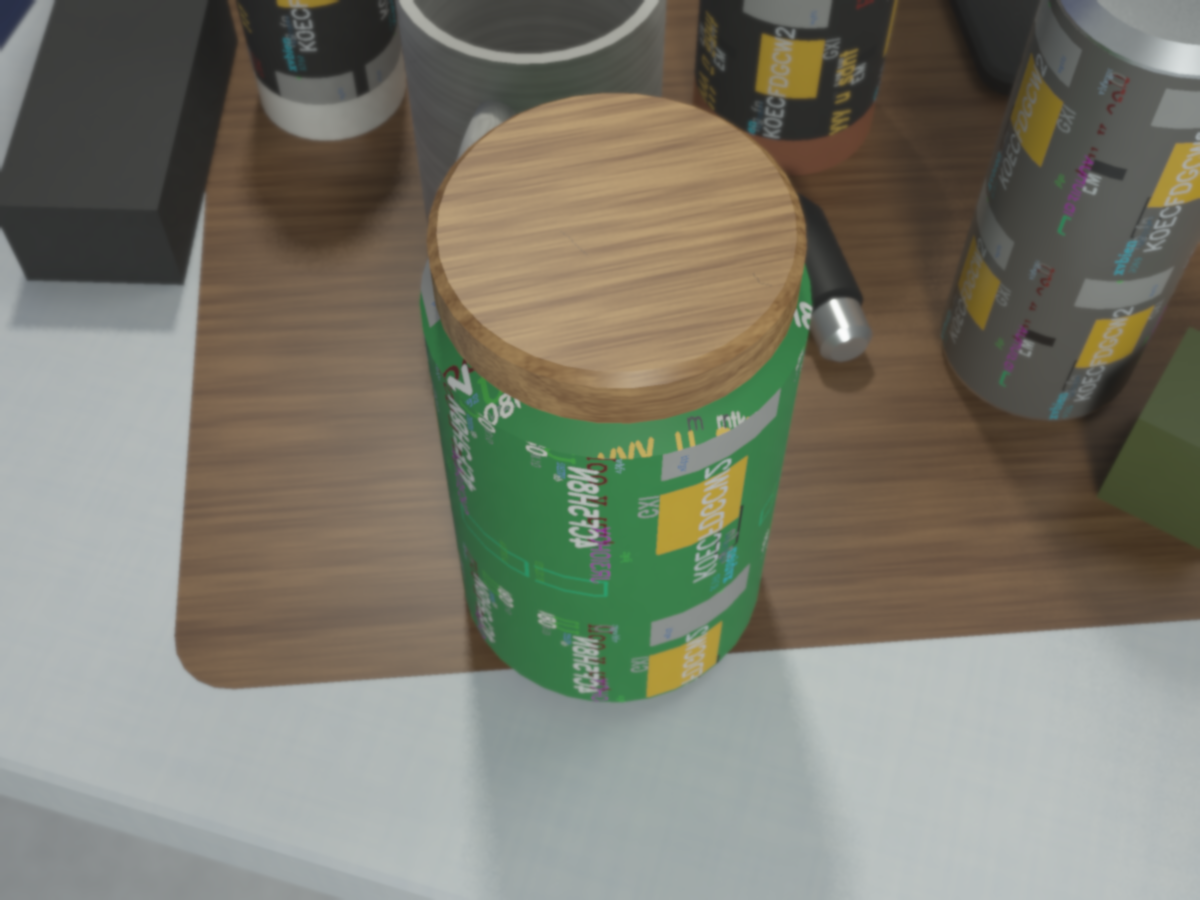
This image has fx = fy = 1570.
the jar at (614,384) further from lens than the point at (850,81)
no
the point at (232,235) further from lens than the point at (384,803)
yes
the point at (786,404) further from lens than the point at (879,71)
no
What is the distance between the camera and the point at (209,370)?
The depth is 432 millimetres.
What depth does the camera see the point at (71,193) at?
I'd estimate 423 millimetres.
